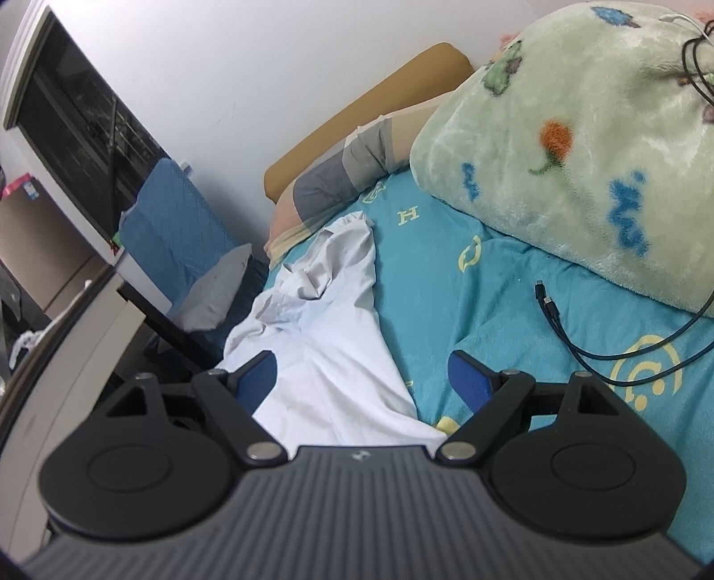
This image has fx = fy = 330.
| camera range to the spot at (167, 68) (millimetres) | 1001 |
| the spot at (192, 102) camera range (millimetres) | 1101 |
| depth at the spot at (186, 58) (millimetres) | 980 |
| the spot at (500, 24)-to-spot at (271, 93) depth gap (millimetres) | 239 |
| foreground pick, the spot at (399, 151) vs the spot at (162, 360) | spot at (399, 151) |
